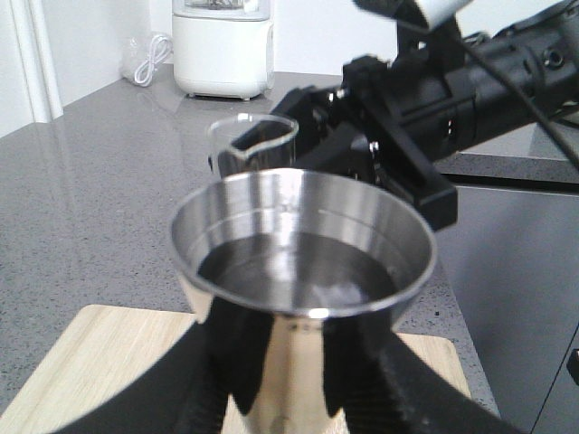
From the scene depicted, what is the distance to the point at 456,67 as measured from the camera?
0.792 ft

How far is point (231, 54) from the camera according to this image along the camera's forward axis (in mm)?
847

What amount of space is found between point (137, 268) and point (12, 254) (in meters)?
0.115

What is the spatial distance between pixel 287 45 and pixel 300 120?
3.160 ft

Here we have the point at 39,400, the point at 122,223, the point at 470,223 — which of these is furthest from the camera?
the point at 470,223

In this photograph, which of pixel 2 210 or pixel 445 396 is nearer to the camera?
pixel 445 396

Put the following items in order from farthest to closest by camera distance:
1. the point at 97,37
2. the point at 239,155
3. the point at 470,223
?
1. the point at 97,37
2. the point at 470,223
3. the point at 239,155

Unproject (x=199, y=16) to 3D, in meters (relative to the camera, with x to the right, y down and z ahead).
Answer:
(-0.165, -0.333, 0.819)

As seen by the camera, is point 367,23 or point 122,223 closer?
point 122,223

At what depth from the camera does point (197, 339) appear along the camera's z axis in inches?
3.60

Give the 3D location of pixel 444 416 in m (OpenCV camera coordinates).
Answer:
(0.023, 0.032, 0.066)

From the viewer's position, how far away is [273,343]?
0.242 feet

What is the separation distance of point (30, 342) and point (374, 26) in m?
1.058

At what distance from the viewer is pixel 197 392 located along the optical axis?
0.076 meters

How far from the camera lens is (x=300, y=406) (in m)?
0.088

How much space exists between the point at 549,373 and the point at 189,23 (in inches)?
39.94

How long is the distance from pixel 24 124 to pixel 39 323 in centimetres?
48.5

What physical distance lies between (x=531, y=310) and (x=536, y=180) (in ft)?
0.923

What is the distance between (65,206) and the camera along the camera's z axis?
1.600 feet

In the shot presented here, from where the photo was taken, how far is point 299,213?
0.116 metres

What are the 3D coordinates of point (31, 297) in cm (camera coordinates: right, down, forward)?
(-20.5, 7.8, 35.7)

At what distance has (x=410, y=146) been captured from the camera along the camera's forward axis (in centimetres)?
20.6

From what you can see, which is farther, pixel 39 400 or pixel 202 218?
pixel 39 400
